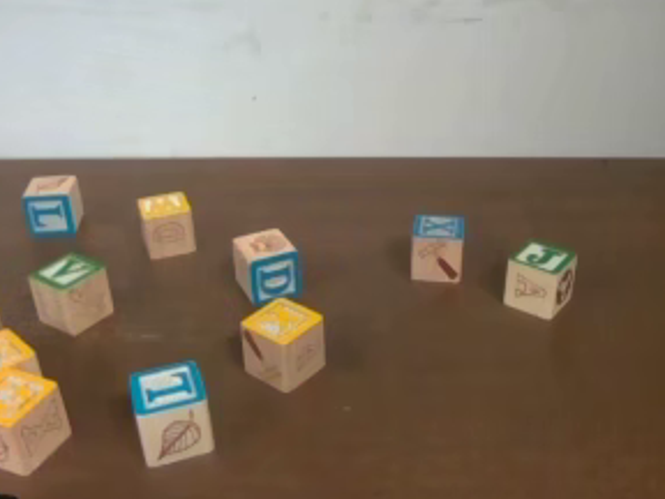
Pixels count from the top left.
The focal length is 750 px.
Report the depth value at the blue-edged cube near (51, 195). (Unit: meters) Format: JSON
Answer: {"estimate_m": 0.496}
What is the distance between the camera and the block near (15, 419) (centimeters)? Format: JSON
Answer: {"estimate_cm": 31.2}
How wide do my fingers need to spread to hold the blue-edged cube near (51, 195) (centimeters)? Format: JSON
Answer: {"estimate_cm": 3.7}
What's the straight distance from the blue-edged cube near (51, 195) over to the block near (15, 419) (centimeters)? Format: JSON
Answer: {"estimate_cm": 22.1}
